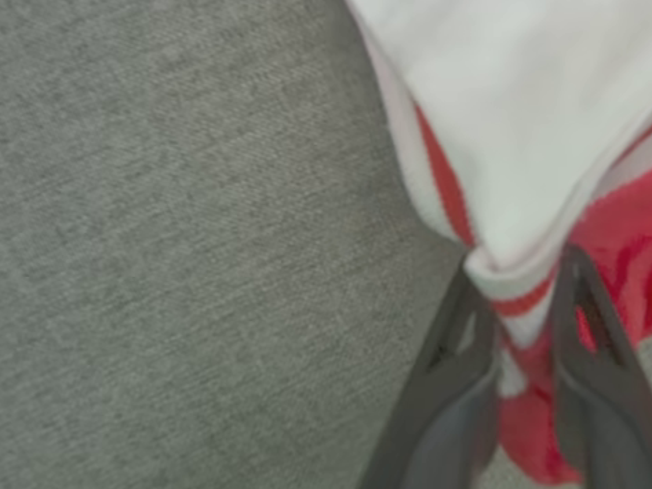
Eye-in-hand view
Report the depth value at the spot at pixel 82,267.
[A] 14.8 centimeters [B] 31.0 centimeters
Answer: [A] 14.8 centimeters
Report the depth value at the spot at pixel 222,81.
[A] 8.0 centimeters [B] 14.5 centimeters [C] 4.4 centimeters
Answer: [B] 14.5 centimeters
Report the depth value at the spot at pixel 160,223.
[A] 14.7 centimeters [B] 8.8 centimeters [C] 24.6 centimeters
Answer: [A] 14.7 centimeters
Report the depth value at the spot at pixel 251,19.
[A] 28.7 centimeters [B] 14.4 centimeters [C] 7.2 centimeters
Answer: [B] 14.4 centimeters
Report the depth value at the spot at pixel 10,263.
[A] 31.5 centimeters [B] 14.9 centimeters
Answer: [B] 14.9 centimeters
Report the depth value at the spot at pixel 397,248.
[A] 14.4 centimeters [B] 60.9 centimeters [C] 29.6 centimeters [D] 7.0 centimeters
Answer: [A] 14.4 centimeters
